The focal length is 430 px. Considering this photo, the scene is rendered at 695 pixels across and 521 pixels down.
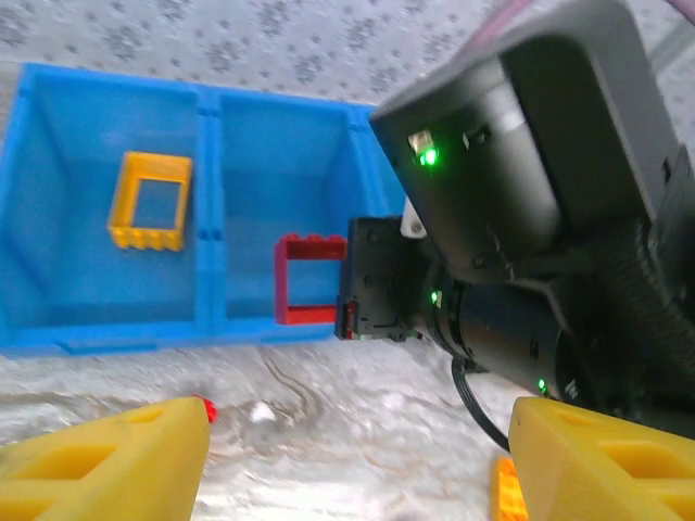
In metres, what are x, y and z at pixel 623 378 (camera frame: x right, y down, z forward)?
(0.079, 0.034, 0.124)

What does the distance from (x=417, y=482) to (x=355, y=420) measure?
0.270 feet

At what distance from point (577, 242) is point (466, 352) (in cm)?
7.6

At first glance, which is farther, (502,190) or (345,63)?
(345,63)

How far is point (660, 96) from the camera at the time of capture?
114 millimetres

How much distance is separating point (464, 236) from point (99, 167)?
45.6cm

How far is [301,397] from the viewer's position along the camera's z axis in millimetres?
411

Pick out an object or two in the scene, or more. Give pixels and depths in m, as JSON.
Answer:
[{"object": "orange brick", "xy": [505, 488], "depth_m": 0.409}]

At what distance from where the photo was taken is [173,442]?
78 mm

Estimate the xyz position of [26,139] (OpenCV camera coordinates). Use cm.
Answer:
(-26.5, -9.9, 34.2)

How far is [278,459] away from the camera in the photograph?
14.93 inches

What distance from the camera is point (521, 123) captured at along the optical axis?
0.347ft

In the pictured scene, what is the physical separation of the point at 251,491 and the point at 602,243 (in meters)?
0.356

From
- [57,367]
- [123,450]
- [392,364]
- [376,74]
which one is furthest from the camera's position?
[376,74]

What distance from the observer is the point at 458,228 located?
0.412ft

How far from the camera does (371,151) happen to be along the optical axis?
17.37 inches

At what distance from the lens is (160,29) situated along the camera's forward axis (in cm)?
50.7

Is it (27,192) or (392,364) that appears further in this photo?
(392,364)
